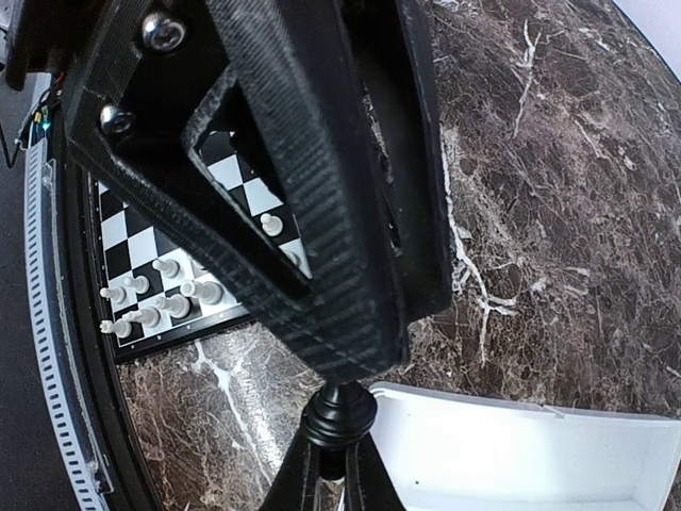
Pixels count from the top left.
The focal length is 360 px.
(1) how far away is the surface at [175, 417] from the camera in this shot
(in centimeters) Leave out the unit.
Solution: 28.0
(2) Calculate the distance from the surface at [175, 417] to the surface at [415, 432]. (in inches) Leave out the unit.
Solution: 8.0
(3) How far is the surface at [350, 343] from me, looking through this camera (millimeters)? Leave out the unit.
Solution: 62
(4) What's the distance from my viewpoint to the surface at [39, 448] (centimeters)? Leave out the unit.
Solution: 29.1
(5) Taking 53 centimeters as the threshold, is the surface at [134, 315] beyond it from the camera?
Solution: no
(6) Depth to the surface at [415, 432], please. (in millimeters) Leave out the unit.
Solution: 247
